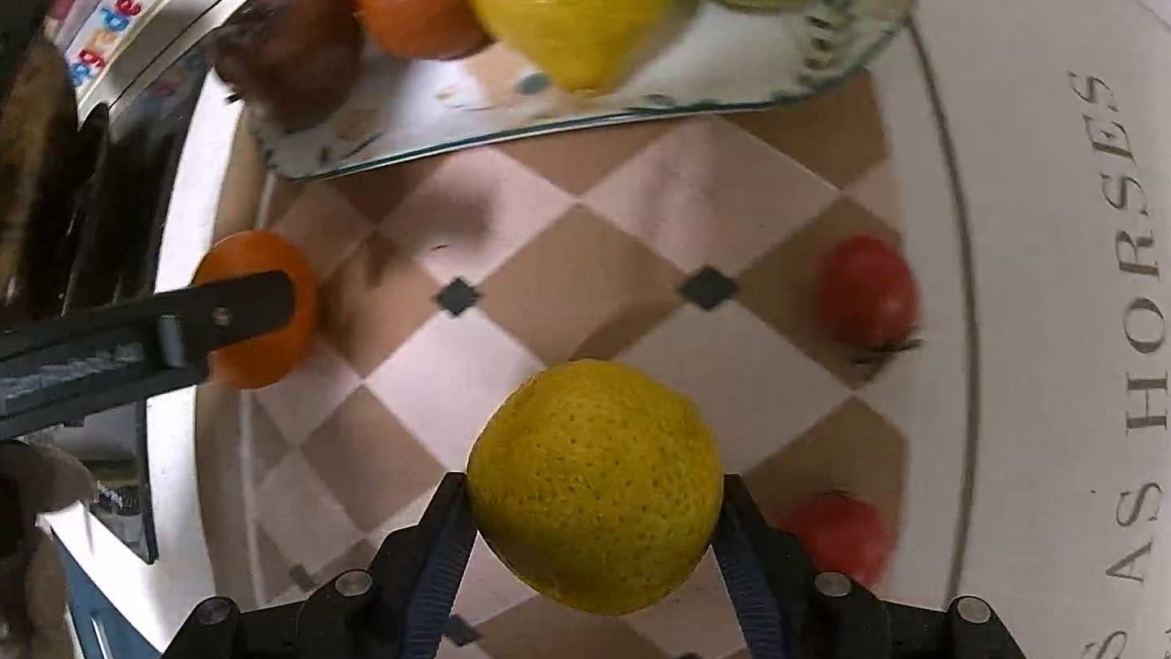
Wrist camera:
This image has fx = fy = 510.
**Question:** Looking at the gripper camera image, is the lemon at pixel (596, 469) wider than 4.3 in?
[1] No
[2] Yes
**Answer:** [1]

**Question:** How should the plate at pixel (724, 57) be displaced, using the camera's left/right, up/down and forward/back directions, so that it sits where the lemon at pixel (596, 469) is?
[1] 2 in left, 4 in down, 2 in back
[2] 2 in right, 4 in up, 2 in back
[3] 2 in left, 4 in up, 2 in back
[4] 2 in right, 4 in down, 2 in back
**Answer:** [1]

